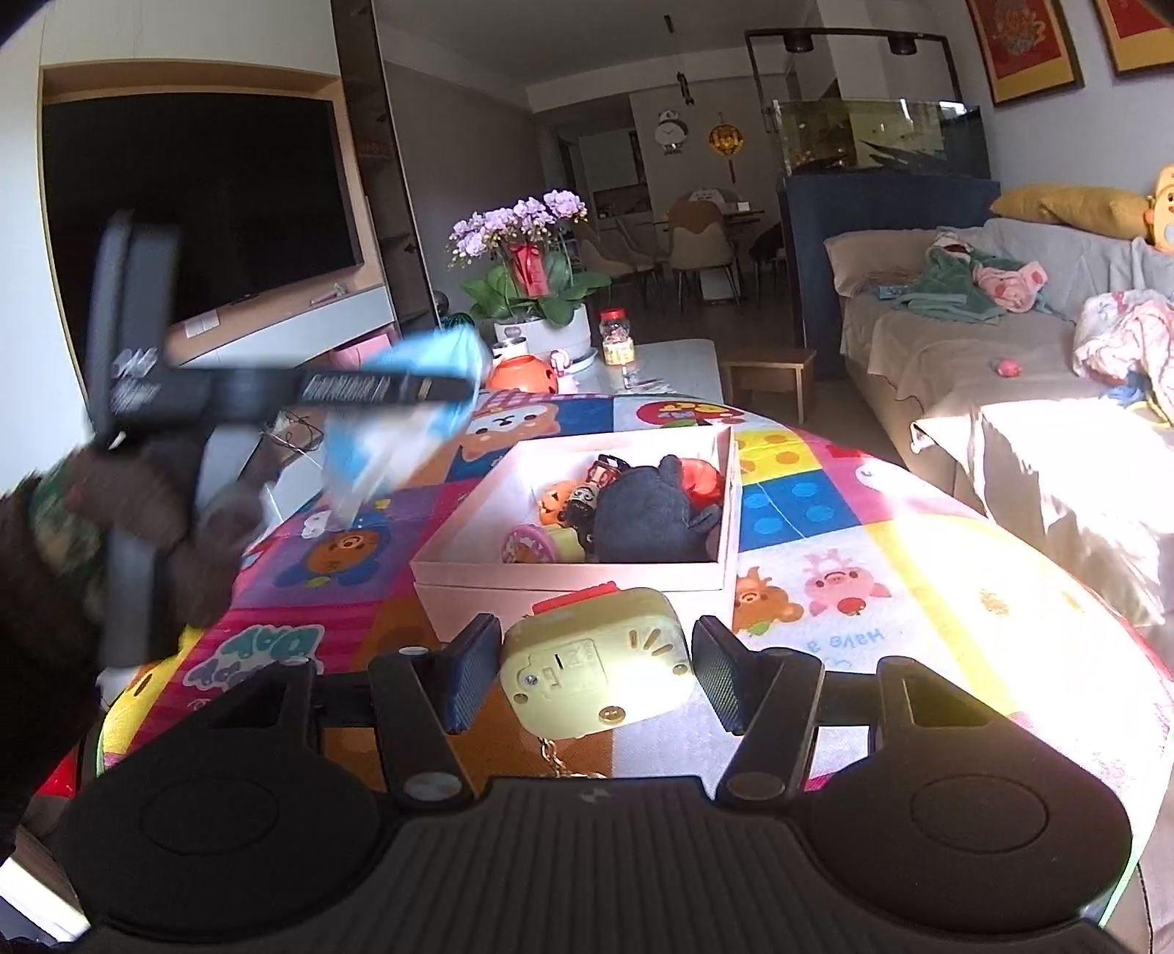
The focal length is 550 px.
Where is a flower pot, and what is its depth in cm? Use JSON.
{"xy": [561, 341], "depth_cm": 133.9}
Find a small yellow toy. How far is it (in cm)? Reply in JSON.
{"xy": [587, 682], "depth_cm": 12.5}
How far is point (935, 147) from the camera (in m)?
1.69
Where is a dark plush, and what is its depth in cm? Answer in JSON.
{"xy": [646, 514], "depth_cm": 32.9}
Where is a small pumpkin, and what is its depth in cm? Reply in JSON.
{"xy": [555, 503], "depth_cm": 45.5}
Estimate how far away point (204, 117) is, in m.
1.35
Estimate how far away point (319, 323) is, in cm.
208.5
